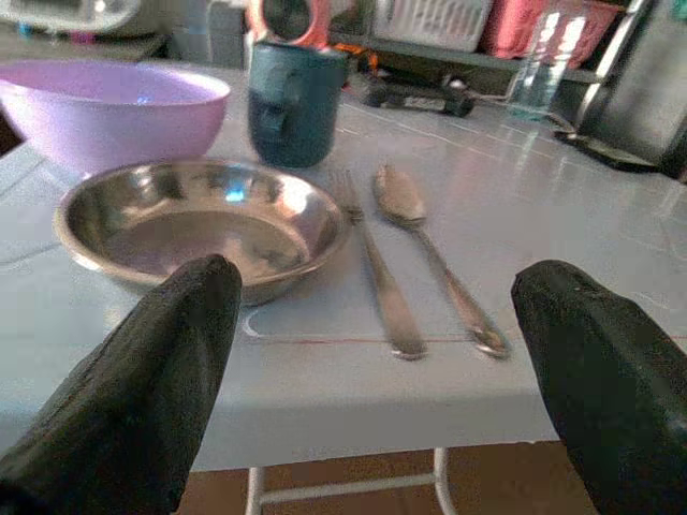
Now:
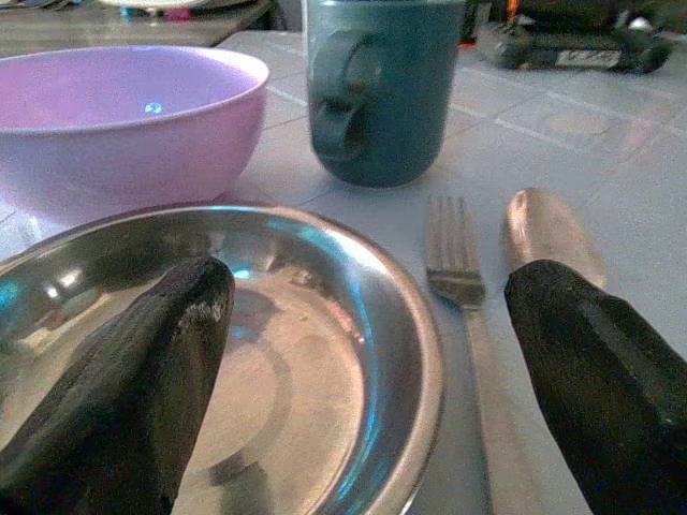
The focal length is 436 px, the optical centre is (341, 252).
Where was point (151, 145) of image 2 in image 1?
[175, 120]
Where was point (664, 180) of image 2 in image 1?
[464, 173]
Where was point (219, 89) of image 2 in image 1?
[181, 98]
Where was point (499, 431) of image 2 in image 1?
[375, 260]
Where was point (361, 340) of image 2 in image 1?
[302, 228]
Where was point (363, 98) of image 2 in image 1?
[290, 108]
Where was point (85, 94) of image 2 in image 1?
[83, 93]
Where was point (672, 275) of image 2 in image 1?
[460, 212]
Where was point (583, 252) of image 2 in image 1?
[414, 195]
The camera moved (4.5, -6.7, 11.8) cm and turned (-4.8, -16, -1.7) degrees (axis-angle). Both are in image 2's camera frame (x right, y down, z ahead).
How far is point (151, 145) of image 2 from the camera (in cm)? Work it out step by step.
In image 1: (175, 120)
Lens distortion: small
With the camera's turn undone = (175, 120) rotated by (4.8, 16, 1.7) degrees = (306, 85)
Shift in x = 306 - 151 = 155 px
Pixels from centre = 306 - 341 = -35 px
Depth = (focal length * move right - pixels from centre * move ahead) / shift = (436 * 4.5 - (-35) * 11.8) / 155 = (1962 - (-413)) / 155 = 2375 / 155 = 15.3 cm
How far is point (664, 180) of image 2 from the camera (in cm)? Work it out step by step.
In image 1: (464, 173)
Lens distortion: small
With the camera's turn undone = (464, 173) rotated by (4.8, 16, 1.7) degrees = (619, 127)
Shift in y = 127 - 180 = -53 px
Pixels from centre = 127 - 252 = -125 px
Depth = (focal length * move down - pixels from centre * move ahead) / shift = (436 * (-6.7) - (-125) * 11.8) / (-53) = (-2921.2 - (-1475)) / (-53) = -1446.2 / (-53) = 27.3 cm
